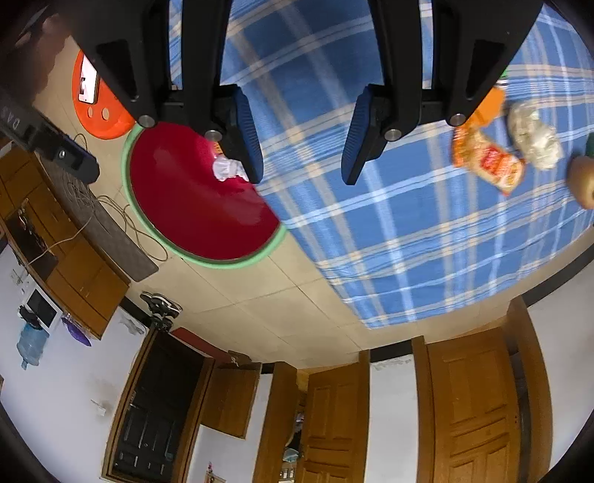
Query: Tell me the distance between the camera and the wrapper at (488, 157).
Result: 14.4 centimeters
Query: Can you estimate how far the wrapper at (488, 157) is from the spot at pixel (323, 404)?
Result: 239.7 centimeters
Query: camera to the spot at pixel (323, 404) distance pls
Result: 180.4 centimeters
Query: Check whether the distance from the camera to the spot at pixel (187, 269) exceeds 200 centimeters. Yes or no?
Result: no
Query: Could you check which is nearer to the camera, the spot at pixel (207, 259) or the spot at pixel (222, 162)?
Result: the spot at pixel (207, 259)
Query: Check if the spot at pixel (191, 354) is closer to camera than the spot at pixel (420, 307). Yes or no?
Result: no
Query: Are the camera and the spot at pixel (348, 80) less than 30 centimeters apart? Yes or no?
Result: yes
